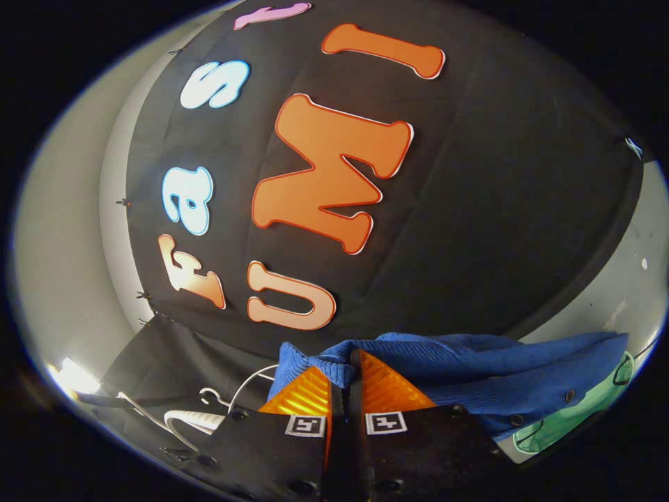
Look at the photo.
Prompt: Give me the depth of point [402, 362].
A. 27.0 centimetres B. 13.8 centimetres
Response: B. 13.8 centimetres

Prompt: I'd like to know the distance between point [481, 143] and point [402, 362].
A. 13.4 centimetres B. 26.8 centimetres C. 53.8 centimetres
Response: C. 53.8 centimetres

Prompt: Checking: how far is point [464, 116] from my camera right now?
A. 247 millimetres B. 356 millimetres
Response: B. 356 millimetres

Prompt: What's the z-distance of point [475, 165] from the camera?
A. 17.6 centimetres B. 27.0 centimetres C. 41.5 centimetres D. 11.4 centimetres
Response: C. 41.5 centimetres

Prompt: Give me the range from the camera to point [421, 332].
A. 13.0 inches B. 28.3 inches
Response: B. 28.3 inches

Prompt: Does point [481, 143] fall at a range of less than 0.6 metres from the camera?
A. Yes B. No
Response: A. Yes

